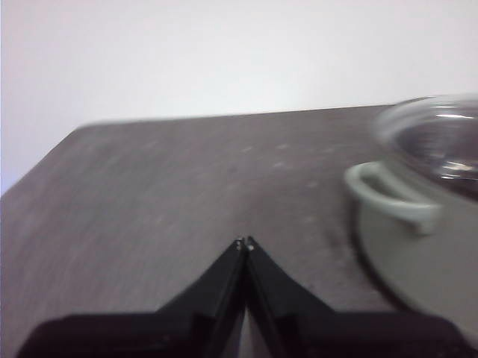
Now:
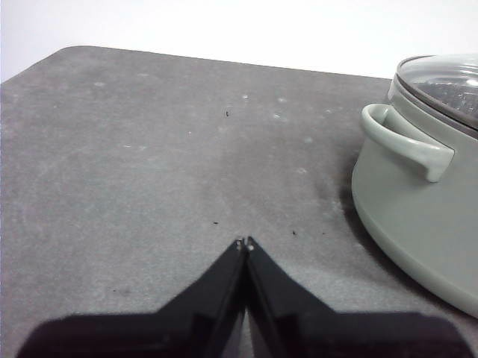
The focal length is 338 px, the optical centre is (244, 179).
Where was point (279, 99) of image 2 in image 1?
[280, 146]
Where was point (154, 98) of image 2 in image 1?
[163, 166]
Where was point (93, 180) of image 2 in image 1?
[117, 260]
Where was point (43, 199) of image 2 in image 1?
[74, 288]
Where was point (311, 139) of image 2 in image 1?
[315, 184]
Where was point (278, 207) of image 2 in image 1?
[292, 262]
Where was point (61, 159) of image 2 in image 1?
[86, 244]
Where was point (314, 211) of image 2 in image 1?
[327, 261]
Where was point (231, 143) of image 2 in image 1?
[240, 201]
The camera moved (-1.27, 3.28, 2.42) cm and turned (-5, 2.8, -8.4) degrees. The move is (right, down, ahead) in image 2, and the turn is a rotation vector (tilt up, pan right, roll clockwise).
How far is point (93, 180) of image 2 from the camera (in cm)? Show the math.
In image 1: (117, 260)
Lens distortion: small
With the camera's turn undone = (117, 260) rotated by (5, -2.8, 8.4) degrees = (91, 210)
Disparity in y = 210 - 180 = 30 px
Pixels from centre = 210 - 179 = 31 px
Depth = (focal length * move down - pixels from centre * move ahead) / disparity = (338 * 3.28 - 31 * 2.42) / 30 = (1108.64 - 75.02) / 30 = 1033.62 / 30 = 34.5 cm
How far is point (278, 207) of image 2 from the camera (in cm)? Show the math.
In image 1: (292, 262)
Lens distortion: small
With the camera's turn undone = (292, 262) rotated by (5, -2.8, 8.4) degrees = (264, 236)
Disparity in y = 236 - 207 = 29 px
Pixels from centre = 236 - 179 = 57 px
Depth = (focal length * move down - pixels from centre * move ahead) / disparity = (338 * 3.28 - 57 * 2.42) / 29 = (1108.64 - 137.94) / 29 = 970.7 / 29 = 33.5 cm
